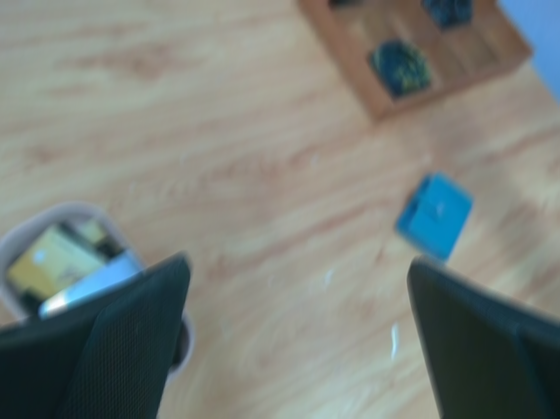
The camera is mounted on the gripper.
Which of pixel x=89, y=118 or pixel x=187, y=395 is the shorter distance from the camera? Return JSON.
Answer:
{"result": "pixel x=187, y=395"}
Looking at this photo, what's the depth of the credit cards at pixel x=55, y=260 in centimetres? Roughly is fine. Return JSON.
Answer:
{"result_cm": 35}
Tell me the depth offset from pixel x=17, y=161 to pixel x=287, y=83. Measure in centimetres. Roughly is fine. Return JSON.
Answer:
{"result_cm": 13}
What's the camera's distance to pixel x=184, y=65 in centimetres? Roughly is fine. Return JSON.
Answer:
{"result_cm": 50}
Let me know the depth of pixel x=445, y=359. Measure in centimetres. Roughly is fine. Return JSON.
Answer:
{"result_cm": 11}
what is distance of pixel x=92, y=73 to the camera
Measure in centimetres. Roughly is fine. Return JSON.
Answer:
{"result_cm": 46}
